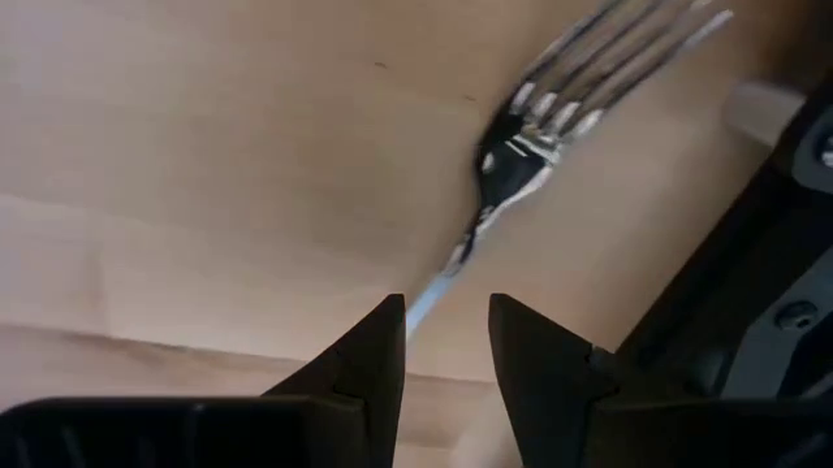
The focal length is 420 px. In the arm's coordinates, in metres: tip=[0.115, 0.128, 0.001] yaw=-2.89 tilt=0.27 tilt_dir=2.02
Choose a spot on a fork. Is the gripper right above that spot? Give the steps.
Fork: at (556, 105)
Where the gripper would land: (448, 277)
Gap right in the picture ~ 0.022 m
Gap up in the picture ~ 0.048 m
Picture right, in the arm's axes = (cos(yaw), sin(yaw)) = (cos(-2.89), sin(-2.89)) = (-0.969, -0.249)
Picture up, in the arm's axes = (-sin(yaw), cos(yaw)) = (0.249, -0.969)
Move = gap right * picture right + gap up * picture up = 0.022 * (-0.969, -0.249) + 0.048 * (0.249, -0.969) = (-0.009, -0.052) m
New position = tip + move = (0.115, 0.128) + (-0.009, -0.052) = (0.106, 0.076) m
Length of the move = sqrt((-0.009)**2 + (-0.052)**2) = 0.053 m
Lined up (within 0.02 m)? 0.053 >= 0.02, so no
